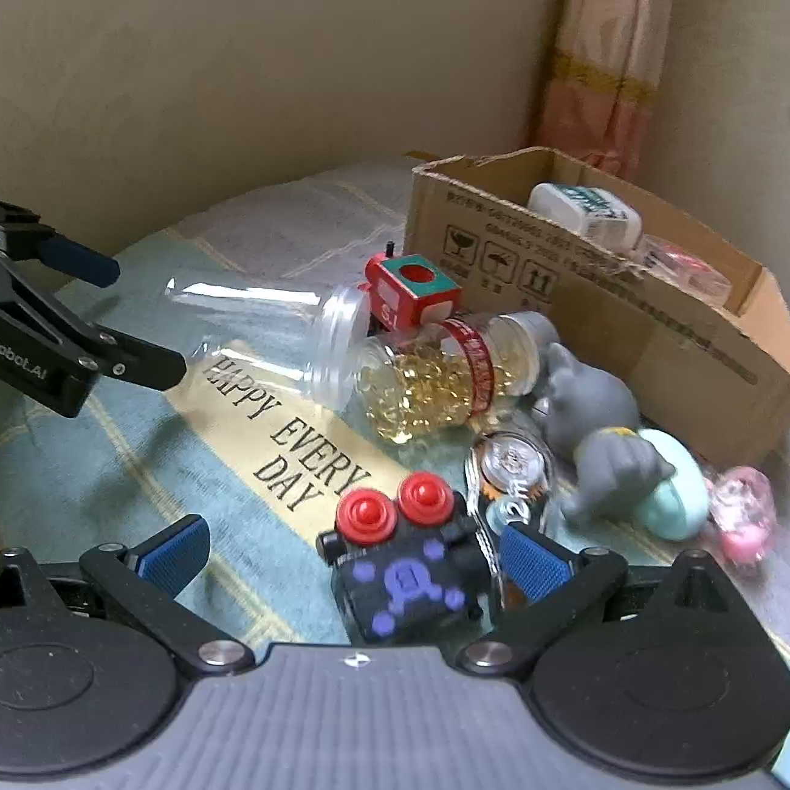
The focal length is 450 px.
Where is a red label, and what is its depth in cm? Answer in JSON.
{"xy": [471, 341], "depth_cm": 17.8}
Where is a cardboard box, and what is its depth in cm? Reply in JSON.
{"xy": [724, 380], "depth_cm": 16.9}
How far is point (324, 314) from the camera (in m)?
0.167
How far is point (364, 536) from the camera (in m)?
0.136
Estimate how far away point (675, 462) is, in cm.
17.5
